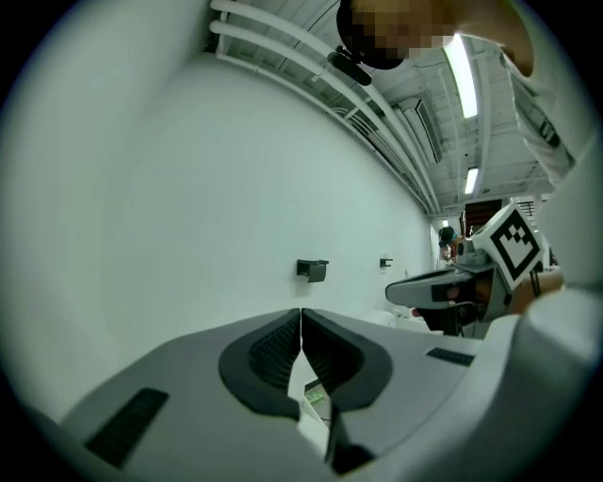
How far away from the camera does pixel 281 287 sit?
2.580 feet

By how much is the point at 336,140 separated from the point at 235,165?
104.6 cm

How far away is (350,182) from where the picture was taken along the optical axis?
1.246 metres

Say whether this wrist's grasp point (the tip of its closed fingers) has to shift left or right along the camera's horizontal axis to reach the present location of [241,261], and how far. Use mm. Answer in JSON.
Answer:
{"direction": "left", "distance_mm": 300}

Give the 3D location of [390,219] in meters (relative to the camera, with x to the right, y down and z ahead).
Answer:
(1.223, -0.266, 1.721)

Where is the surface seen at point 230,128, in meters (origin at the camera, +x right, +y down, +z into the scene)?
(-0.407, -0.651, 0.654)

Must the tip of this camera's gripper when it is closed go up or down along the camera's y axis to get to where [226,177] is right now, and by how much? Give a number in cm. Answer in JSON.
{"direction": "up", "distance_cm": 37.4}

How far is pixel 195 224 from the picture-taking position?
22.19 inches

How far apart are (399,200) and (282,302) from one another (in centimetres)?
243.3

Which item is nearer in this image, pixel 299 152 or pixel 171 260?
pixel 171 260

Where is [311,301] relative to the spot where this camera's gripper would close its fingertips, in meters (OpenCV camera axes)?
(0.067, 0.364, 0.789)

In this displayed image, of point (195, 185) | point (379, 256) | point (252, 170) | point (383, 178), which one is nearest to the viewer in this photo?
point (195, 185)

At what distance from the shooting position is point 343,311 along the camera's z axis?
3.529 ft

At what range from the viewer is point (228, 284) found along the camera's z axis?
630 mm

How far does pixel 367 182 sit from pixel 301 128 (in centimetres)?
93.4

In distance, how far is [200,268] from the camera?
22.18 inches

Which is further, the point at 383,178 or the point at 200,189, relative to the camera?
the point at 383,178

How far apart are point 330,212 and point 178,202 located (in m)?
0.947

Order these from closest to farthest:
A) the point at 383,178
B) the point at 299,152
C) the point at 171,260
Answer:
the point at 171,260, the point at 299,152, the point at 383,178

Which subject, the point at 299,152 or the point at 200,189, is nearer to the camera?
the point at 200,189

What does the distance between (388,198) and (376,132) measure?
0.886 meters

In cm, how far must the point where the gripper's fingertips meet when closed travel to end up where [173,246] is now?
68.9

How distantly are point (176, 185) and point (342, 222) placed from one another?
110.9cm

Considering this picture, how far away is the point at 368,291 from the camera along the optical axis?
1311mm

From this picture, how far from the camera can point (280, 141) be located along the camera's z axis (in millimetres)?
841

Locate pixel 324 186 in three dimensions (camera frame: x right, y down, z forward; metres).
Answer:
(0.187, -0.403, 1.038)

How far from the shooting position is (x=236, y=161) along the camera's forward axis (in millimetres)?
681
